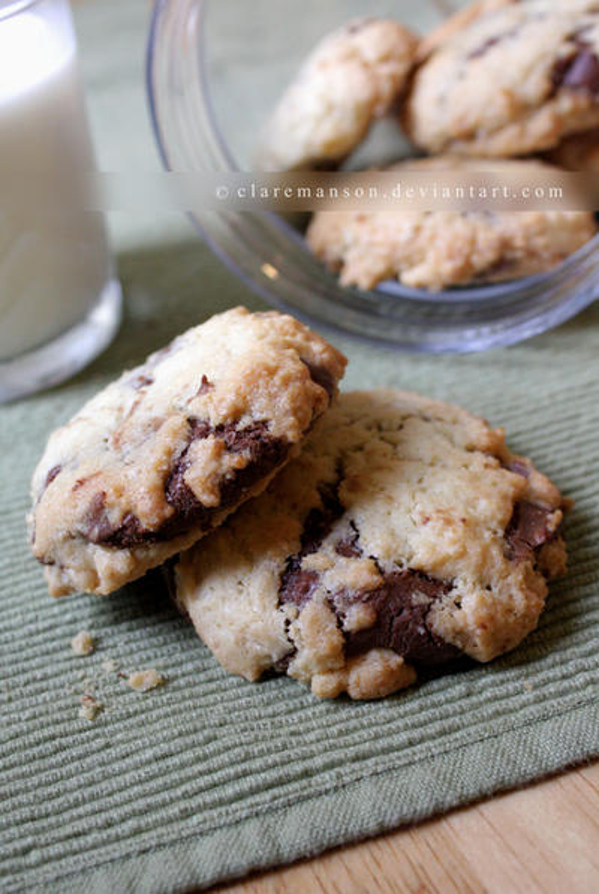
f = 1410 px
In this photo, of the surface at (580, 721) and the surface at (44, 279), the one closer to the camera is the surface at (580, 721).
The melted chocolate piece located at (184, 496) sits 25 cm from the camera.
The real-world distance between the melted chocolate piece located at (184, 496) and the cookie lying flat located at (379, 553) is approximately 4 cm.
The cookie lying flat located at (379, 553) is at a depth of 27 cm.
